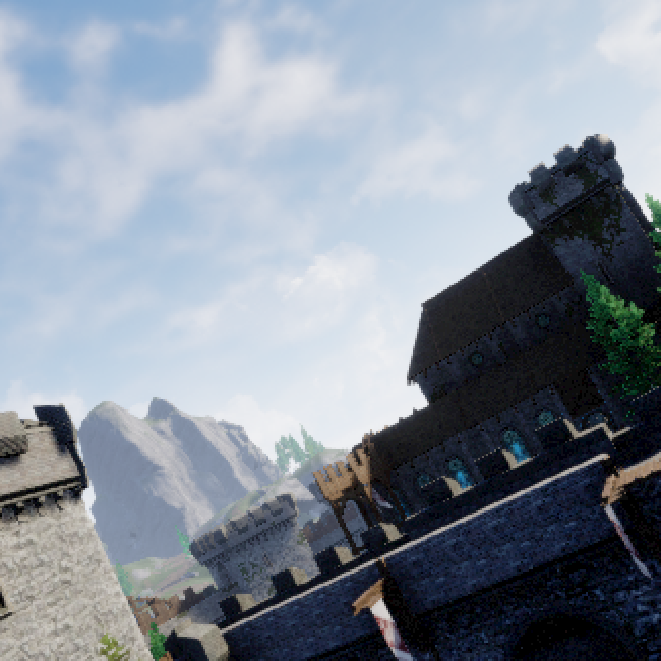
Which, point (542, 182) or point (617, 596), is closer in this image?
point (617, 596)

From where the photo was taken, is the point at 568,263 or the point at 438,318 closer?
the point at 568,263

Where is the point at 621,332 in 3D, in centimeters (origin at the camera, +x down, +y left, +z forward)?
(27, -1859, 4099)

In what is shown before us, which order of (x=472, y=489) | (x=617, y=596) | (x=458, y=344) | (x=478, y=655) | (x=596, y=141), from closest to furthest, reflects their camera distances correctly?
(x=617, y=596)
(x=478, y=655)
(x=472, y=489)
(x=596, y=141)
(x=458, y=344)

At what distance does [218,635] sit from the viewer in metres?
28.7

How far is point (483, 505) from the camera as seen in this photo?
2799 cm

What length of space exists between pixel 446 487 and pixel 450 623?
6159 mm

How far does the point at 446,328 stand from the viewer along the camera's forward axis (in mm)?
54929

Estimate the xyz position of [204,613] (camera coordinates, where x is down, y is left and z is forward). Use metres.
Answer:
(32.52, 14.27, 72.53)

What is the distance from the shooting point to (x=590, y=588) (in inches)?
907

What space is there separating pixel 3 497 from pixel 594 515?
74.6ft

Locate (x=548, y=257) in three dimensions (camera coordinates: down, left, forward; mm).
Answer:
(-5601, -17361, 51669)

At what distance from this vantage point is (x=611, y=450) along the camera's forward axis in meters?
25.7

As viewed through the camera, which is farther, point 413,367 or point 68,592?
point 413,367

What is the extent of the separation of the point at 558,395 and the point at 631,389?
645 centimetres

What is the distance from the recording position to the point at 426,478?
170ft

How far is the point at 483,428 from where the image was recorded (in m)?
49.2

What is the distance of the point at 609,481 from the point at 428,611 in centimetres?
917

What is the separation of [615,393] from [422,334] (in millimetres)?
18034

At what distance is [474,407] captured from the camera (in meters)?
50.1

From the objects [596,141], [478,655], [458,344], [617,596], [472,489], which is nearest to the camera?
[617,596]

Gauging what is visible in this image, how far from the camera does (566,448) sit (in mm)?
26423

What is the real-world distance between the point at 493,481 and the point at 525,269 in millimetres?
28582
